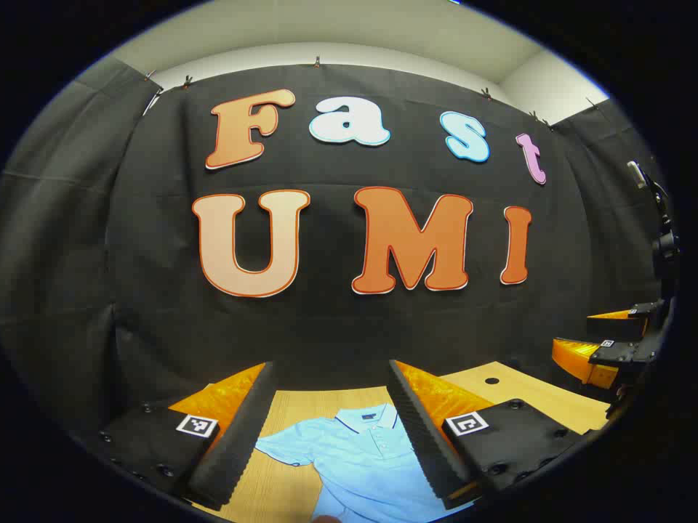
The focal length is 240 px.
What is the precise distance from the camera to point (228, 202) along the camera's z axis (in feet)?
1.837

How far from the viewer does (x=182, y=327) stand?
550mm

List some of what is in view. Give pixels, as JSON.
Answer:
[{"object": "shirt", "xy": [360, 457]}, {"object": "wooden table", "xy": [541, 396]}]

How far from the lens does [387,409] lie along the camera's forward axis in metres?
0.504

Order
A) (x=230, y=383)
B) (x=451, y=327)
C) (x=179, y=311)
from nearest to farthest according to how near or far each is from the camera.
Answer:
(x=230, y=383), (x=179, y=311), (x=451, y=327)

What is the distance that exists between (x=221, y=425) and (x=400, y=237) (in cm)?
59.4

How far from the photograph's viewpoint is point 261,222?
57.2cm

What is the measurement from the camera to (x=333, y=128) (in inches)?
22.44

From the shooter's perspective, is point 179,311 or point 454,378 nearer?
point 179,311

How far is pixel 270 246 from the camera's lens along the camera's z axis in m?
0.579

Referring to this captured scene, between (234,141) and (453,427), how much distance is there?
78.7 cm

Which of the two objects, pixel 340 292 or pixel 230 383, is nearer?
pixel 230 383

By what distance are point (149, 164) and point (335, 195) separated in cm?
64.9

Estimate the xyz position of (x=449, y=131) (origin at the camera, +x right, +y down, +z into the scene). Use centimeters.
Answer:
(33.9, -48.1, 60.0)

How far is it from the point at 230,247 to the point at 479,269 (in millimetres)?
733

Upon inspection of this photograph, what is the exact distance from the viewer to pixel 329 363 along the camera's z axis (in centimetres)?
63.8

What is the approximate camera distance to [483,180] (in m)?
0.627

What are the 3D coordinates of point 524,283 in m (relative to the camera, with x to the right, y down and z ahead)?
(0.649, 0.085, 0.673)
